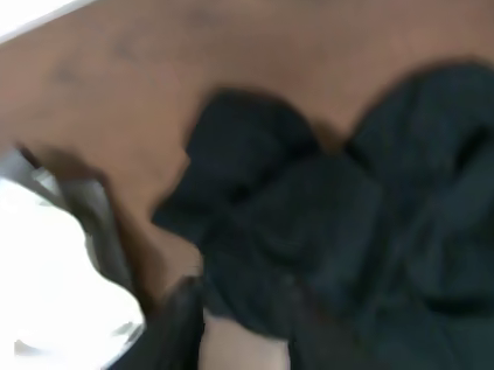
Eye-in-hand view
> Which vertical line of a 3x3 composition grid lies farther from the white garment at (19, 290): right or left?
right
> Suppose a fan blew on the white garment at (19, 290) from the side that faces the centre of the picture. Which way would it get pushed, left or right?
left
